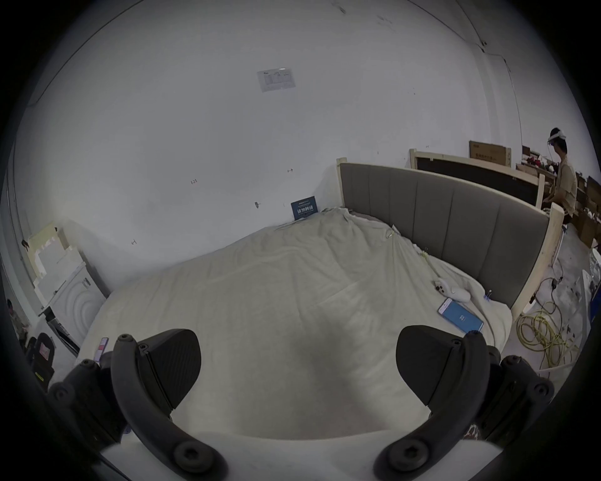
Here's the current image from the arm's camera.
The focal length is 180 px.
**Question:** Report the depth value at pixel (309,145). Answer in centimetres. Roughly is fine. Say it as you would aloud.
**Answer:** One hundred eight centimetres

**Question:** Report the depth value at pixel (430,132). Answer in centimetres. Roughly is fine. Say it as you would aloud.
**Answer:** One hundred thirty-one centimetres

**Question:** Report the depth value at pixel (434,281). Answer in centimetres. Roughly is fine. Say it as you would aloud.
**Answer:** Forty-eight centimetres

**Question:** Report the depth value at pixel (235,236). Answer in centimetres. Roughly is fine. Say it as you would aloud.
**Answer:** One hundred eighteen centimetres

**Question:** Report the depth value at pixel (294,370). Answer in centimetres. Roughly is fine. Say it as you would aloud.
**Answer:** Thirty-seven centimetres

**Question:** Report the depth value at pixel (179,286). Answer in centimetres. Roughly is fine. Say it as you would aloud.
**Answer:** Seventy-nine centimetres

**Question:** Given 30 centimetres, is pixel (169,304) nearer the camera than that?
**Answer:** No

